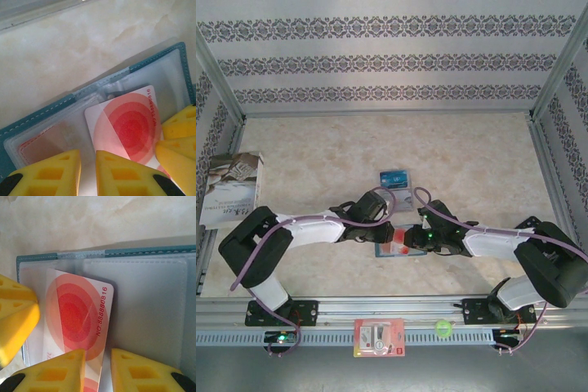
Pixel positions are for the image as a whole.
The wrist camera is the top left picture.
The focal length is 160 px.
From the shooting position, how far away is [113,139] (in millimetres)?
102

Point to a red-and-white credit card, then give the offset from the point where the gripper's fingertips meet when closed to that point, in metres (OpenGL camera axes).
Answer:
(131,124), offset (0.028, 0.017, -0.015)

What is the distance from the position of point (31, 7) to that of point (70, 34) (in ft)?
0.084

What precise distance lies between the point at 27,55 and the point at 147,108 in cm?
8.3

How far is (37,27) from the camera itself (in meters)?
0.087

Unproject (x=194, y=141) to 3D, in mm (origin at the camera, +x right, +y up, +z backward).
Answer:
(58, -26, -99)

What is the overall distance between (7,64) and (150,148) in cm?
10.7

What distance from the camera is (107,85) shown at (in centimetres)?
10.5

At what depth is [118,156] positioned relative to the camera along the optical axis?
0.270 ft

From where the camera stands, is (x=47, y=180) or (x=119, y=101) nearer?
(x=47, y=180)

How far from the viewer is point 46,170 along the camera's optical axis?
7.0 centimetres

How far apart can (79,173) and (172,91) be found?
0.318 feet

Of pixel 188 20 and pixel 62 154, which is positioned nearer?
pixel 62 154

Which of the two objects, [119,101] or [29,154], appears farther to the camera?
[119,101]

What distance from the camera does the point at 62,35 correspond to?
9.4 cm

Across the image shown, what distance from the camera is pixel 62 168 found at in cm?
6.9

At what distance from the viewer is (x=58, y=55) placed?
3.69 inches

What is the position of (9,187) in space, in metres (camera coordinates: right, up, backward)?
(-0.031, -0.031, -0.053)
